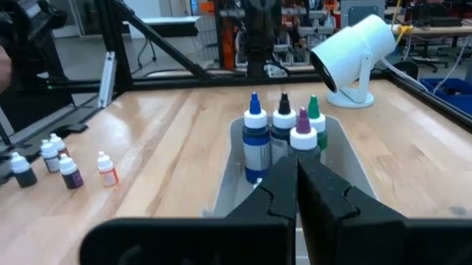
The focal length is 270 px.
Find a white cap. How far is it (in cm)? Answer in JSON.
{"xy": [19, 163], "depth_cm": 35.7}
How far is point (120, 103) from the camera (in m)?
0.657
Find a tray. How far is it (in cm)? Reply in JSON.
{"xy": [341, 156], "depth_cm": 32.3}
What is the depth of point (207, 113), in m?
0.582
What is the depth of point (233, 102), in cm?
63.9
